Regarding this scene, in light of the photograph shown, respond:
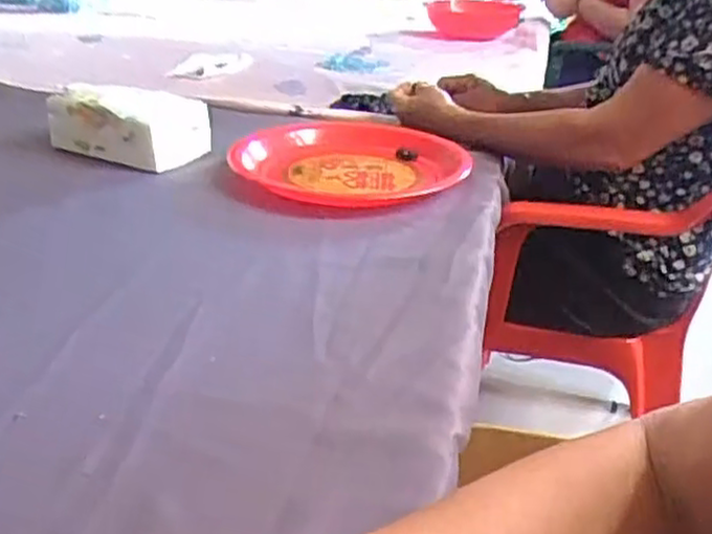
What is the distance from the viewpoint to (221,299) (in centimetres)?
57.9

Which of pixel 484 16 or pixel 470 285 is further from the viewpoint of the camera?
pixel 484 16

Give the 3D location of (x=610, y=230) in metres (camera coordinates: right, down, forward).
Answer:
(0.291, -0.041, 0.866)

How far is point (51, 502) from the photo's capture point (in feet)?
1.304

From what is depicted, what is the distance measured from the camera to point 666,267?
0.891m

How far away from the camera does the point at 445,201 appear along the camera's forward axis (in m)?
0.766

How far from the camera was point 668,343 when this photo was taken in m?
0.984

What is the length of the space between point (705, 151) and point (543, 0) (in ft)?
5.176

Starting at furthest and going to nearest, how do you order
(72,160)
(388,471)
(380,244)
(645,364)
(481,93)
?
(481,93)
(645,364)
(72,160)
(380,244)
(388,471)

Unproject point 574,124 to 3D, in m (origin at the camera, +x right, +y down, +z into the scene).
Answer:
(0.247, -0.162, 0.859)

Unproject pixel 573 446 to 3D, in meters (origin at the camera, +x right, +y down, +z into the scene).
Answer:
(0.098, 0.081, 0.343)

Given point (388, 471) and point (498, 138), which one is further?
point (498, 138)

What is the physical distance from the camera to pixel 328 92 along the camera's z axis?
1271 millimetres

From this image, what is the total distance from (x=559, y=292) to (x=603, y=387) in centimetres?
54.0

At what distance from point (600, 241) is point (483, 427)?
26.7cm

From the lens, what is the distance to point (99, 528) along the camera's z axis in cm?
38.1

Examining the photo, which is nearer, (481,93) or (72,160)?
(72,160)

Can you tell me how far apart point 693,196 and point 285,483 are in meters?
0.658

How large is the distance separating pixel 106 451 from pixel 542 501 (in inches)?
9.57

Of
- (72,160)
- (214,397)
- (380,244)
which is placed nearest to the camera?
(214,397)

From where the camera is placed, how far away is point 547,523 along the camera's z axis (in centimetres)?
31.3

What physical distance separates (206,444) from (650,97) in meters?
0.617

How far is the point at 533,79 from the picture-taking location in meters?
2.087
